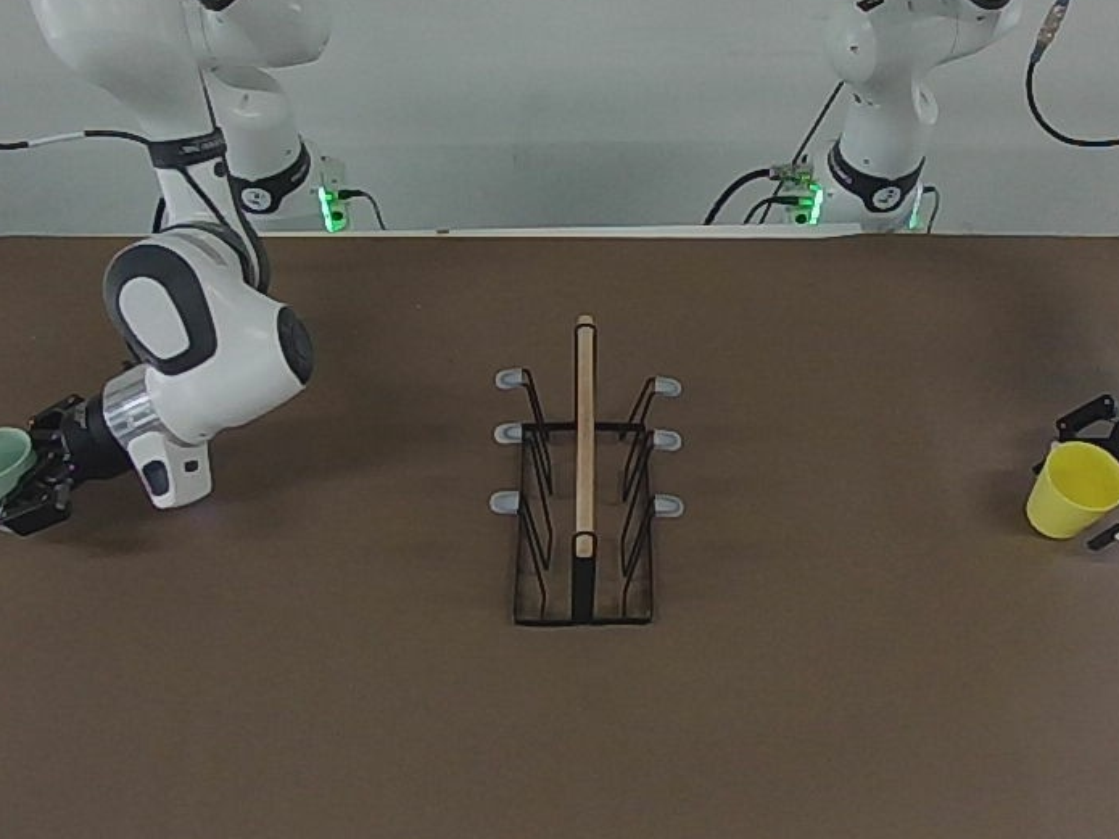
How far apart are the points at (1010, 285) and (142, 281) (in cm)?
97.1
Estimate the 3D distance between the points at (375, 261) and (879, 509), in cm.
65.9
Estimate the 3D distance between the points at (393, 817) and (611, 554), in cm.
31.4
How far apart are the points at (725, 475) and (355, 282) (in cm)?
50.5
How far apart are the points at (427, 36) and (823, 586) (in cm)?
121.0
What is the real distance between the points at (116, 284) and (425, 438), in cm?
36.0
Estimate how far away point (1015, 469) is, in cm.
104.7
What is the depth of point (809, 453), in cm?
106.3
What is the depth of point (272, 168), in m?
1.256
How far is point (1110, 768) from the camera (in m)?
0.868
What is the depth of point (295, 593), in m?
0.955
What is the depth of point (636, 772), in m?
0.864
